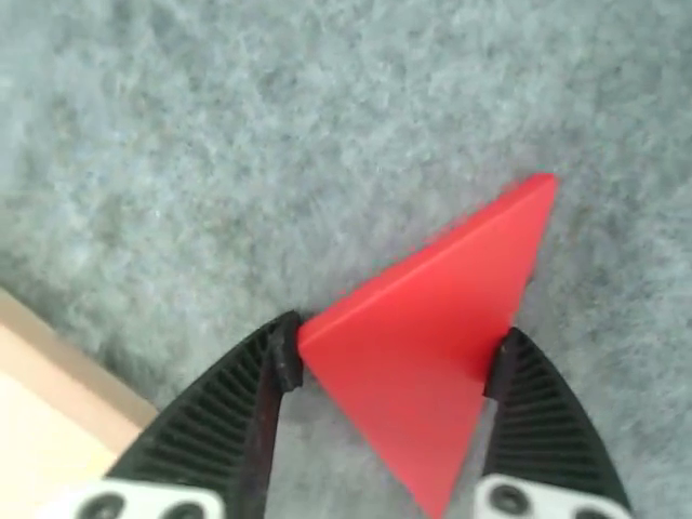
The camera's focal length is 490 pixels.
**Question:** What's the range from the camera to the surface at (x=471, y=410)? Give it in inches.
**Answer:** 5.0 inches.

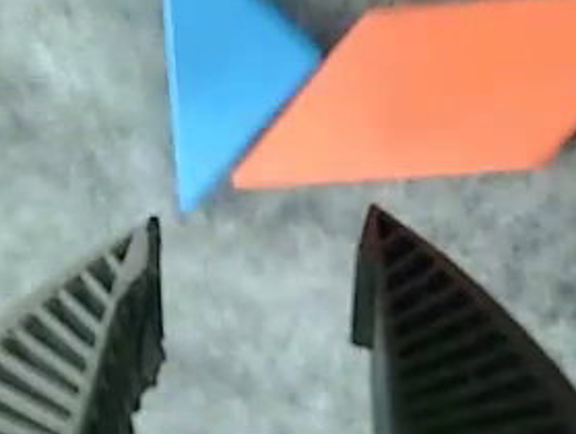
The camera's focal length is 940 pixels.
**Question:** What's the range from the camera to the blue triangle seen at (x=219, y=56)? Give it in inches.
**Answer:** 5.5 inches.

